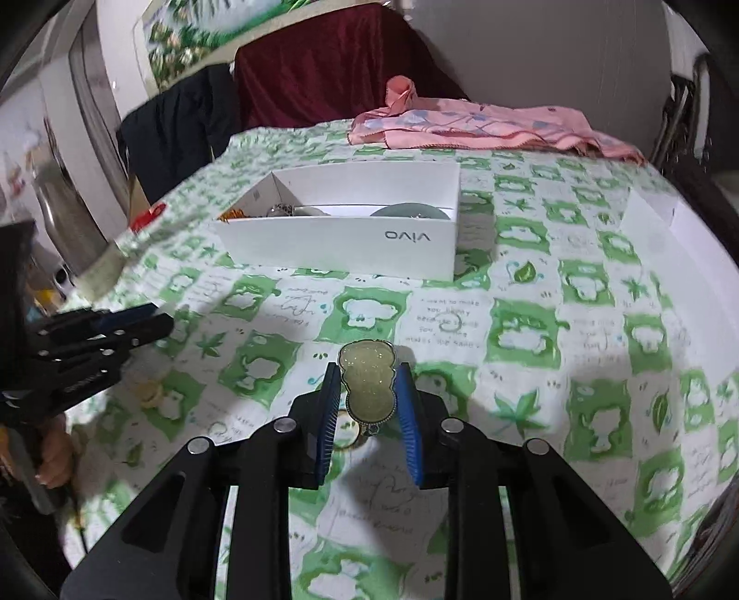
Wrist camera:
(1) Tell me: pixel (551,489) or pixel (500,406), which is nearer the camera?
Solution: Pixel (551,489)
(2) Would you say pixel (467,145) or the yellow-green pendant at (368,386) is farther from the camera?
Solution: Pixel (467,145)
(3) Compute the depth of pixel (544,350) in camera coordinates. Answer in inches.
Solution: 5.1 in
(4) Does pixel (195,92) lie beyond 49 in of the camera? Reply YES or NO.
Solution: NO
(5) What's the range from the camera to pixel (372,405), in inches?
Solution: 4.6 in
